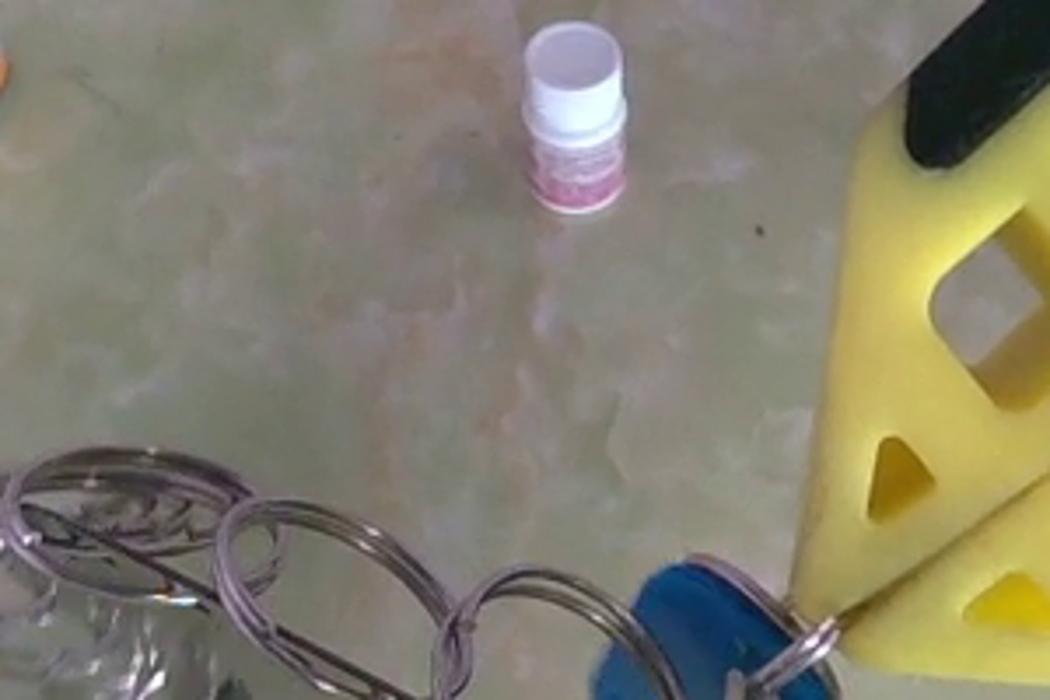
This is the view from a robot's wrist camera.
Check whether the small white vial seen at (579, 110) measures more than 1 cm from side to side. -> Yes
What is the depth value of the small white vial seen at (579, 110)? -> Roughly 0.362 m
